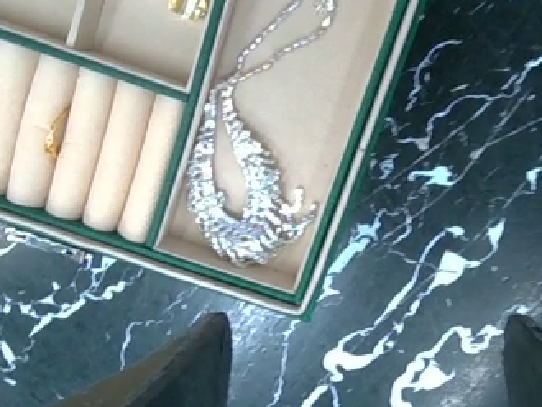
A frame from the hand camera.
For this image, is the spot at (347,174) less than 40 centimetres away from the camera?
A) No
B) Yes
B
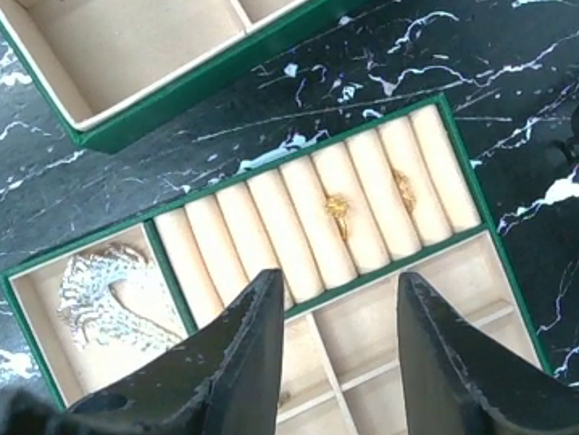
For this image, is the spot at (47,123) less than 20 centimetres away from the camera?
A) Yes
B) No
B
